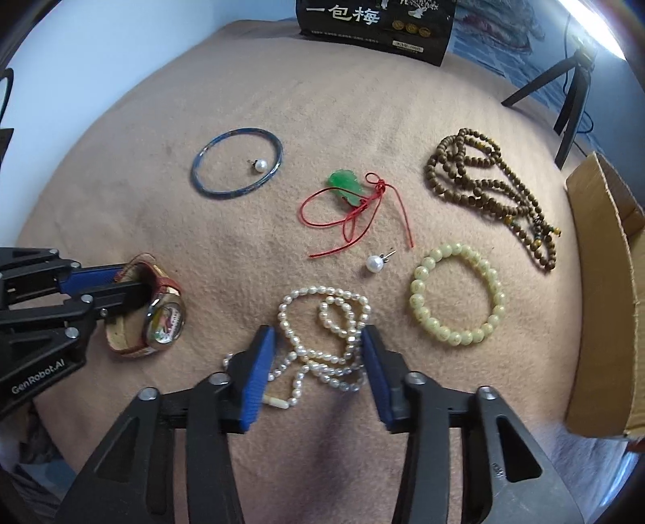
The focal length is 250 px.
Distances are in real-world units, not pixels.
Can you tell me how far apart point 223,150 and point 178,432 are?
19.7 centimetres

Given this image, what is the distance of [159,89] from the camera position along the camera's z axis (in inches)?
9.22

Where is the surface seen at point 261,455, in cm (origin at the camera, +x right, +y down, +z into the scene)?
(-2.8, 9.3, 9.5)

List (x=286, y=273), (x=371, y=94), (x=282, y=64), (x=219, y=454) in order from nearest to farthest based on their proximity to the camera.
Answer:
(x=219, y=454) < (x=286, y=273) < (x=371, y=94) < (x=282, y=64)

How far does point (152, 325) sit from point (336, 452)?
0.11 metres

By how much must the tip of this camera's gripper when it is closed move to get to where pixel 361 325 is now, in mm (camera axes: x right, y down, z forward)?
(20, -9, -11)

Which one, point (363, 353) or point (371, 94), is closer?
point (363, 353)

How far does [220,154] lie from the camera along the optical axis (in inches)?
6.56

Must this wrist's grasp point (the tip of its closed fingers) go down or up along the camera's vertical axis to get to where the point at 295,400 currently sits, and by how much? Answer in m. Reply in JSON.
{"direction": "down", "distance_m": 0.026}

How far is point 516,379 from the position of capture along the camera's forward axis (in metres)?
0.10

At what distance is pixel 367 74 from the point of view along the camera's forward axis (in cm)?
21.6

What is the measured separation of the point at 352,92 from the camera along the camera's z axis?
197 mm

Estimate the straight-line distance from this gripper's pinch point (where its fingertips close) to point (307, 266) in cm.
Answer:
3.8

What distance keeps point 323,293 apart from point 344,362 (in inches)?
1.44

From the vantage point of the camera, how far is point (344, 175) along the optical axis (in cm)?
15.0

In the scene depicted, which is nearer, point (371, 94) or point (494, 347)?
point (494, 347)

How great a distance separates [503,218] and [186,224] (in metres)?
0.22

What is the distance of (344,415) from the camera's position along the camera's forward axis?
0.10m

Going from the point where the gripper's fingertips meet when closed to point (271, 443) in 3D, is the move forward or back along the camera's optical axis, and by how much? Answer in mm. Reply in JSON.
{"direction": "back", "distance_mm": 31}

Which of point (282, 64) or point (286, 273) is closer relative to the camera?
point (286, 273)

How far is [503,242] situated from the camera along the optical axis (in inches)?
5.26

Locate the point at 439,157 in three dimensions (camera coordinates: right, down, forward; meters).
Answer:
(0.088, -0.080, 0.151)

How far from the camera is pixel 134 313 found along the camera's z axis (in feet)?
0.41

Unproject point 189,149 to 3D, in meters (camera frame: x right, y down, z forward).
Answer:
(-0.108, -0.100, 0.173)

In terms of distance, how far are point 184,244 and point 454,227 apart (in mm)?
170

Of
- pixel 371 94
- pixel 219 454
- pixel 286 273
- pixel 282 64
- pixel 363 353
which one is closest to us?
pixel 219 454

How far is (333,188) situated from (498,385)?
6.07 inches
